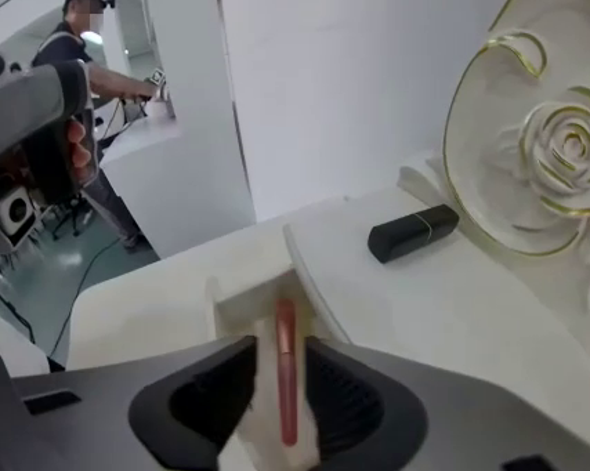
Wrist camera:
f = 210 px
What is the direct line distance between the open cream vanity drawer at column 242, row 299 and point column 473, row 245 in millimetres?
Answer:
193
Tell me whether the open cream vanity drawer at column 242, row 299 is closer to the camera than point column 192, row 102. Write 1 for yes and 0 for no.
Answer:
1
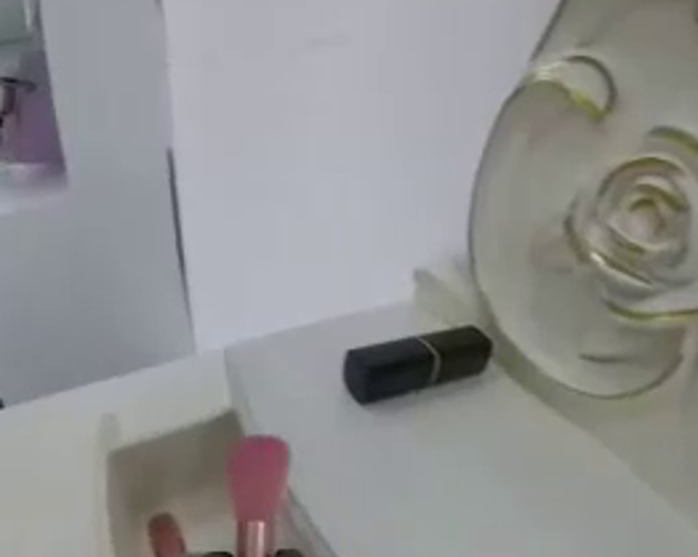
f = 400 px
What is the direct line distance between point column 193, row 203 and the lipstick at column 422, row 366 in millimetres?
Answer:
798
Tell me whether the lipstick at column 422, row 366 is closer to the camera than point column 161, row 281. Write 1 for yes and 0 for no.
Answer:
1
